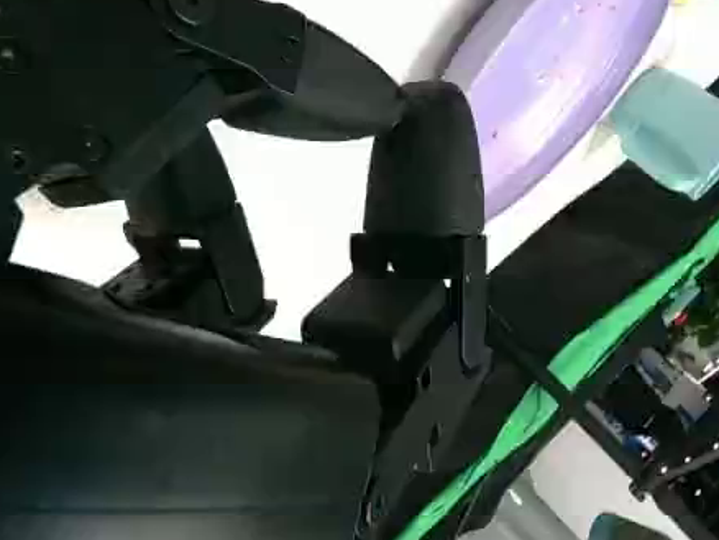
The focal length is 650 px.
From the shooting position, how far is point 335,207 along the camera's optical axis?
31.2 centimetres

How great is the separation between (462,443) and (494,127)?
0.63 m

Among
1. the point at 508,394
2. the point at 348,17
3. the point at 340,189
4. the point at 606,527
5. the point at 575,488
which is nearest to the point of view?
the point at 348,17

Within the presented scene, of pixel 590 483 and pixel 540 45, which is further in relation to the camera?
pixel 590 483

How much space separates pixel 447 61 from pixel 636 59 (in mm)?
172

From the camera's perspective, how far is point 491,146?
0.39 meters

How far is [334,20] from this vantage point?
214 mm

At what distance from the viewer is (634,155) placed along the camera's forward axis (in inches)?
20.19

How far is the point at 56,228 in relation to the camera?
0.670 feet

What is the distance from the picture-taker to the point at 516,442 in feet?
3.13

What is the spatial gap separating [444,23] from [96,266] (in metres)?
0.17

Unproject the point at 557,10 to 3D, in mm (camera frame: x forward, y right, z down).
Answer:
(321, 102, -135)

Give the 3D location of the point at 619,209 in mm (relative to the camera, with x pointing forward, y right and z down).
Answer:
(976, 405, -95)

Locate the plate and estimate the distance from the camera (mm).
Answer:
(573, 38), 357 mm

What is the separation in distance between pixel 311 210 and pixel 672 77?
375 millimetres

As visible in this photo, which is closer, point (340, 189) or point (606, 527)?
point (340, 189)

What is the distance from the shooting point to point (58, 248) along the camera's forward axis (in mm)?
211

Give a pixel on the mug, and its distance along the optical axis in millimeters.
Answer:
[683, 128], 488 millimeters

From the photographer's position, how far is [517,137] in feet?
1.31
